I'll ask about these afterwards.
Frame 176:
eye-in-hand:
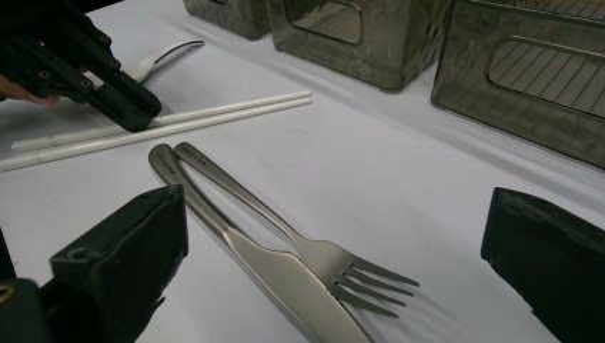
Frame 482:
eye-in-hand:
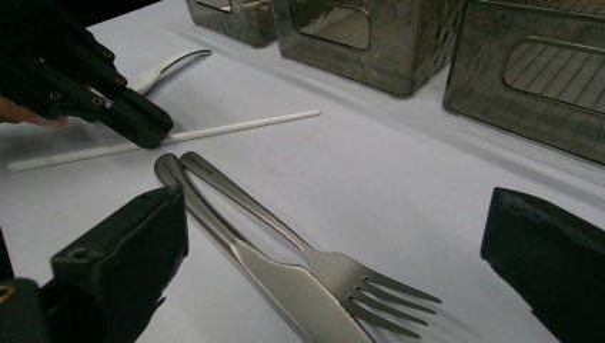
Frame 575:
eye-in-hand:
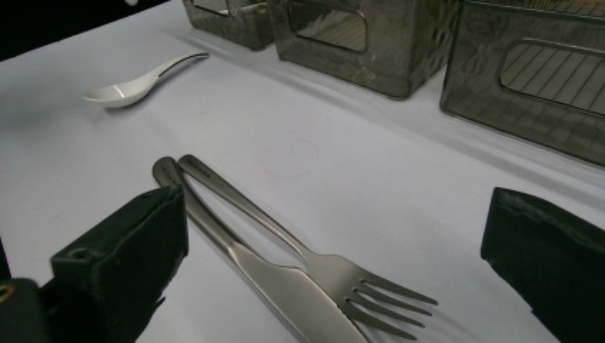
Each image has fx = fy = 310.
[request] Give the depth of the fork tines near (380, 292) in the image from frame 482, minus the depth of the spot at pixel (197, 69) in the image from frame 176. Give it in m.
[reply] -0.174 metres
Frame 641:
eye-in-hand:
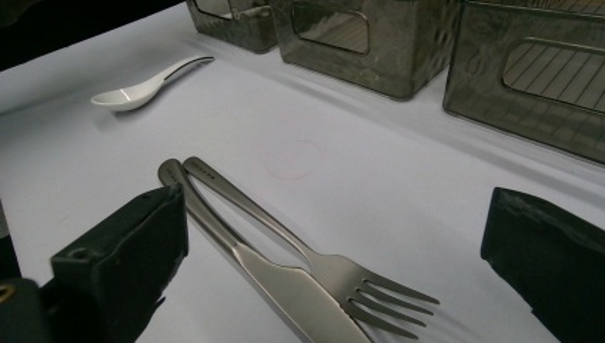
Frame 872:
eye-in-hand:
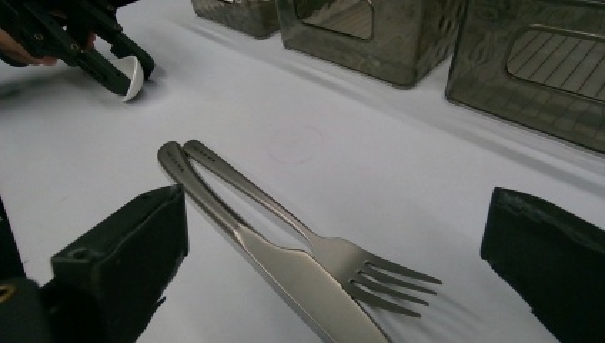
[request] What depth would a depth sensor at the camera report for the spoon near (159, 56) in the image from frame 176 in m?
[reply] 0.332 metres
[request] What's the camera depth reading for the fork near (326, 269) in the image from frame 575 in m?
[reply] 0.154 metres
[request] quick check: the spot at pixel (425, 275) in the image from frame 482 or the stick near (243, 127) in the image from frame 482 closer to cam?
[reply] The spot at pixel (425, 275) in the image from frame 482
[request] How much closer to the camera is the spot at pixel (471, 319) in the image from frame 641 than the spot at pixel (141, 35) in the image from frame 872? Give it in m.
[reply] 0.275 metres
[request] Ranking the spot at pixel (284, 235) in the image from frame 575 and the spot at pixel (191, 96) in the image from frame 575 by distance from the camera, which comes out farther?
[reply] The spot at pixel (191, 96) in the image from frame 575
